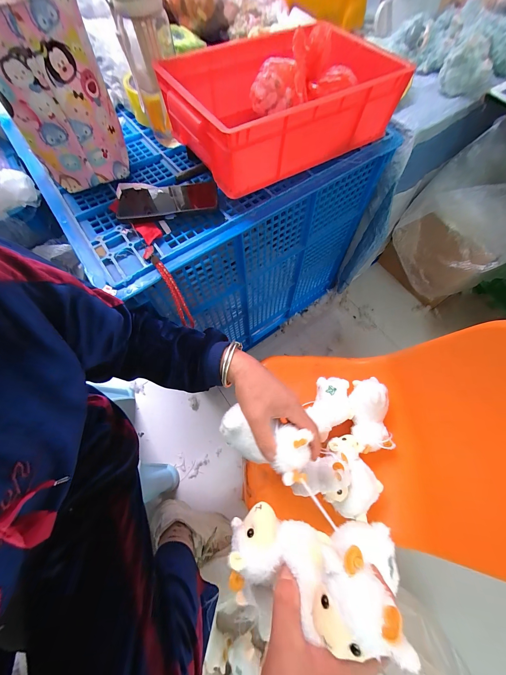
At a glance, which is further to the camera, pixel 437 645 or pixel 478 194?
pixel 478 194

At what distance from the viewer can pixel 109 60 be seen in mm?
481

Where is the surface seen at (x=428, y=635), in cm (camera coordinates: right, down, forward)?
(32.1, 54.7, 44.7)

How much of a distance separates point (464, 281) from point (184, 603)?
980mm

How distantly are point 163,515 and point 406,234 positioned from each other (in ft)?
3.321

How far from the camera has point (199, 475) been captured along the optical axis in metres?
0.719

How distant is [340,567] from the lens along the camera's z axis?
199 millimetres

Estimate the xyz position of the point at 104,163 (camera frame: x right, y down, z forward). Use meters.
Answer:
(-0.253, -0.296, 0.415)

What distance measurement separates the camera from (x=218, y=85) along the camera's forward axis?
436mm

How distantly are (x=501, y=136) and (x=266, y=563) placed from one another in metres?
1.009

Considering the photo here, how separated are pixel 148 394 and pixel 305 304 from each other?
2.076 ft

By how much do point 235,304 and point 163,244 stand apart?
0.794 ft

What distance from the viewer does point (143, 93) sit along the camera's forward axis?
1.440ft

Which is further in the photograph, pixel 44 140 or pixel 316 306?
pixel 316 306

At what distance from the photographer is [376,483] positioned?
1.304 feet

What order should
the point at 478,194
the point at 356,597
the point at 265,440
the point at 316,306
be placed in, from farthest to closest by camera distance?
the point at 316,306, the point at 478,194, the point at 265,440, the point at 356,597

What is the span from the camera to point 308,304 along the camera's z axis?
905 millimetres

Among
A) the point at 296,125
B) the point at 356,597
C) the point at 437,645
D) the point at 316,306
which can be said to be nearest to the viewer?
the point at 356,597

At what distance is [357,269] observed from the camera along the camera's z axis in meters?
0.743

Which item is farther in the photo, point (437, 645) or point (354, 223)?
point (354, 223)

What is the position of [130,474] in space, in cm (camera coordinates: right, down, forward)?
(-19.0, 21.2, 37.8)

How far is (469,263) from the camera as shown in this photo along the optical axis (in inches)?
27.18

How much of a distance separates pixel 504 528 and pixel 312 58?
736mm
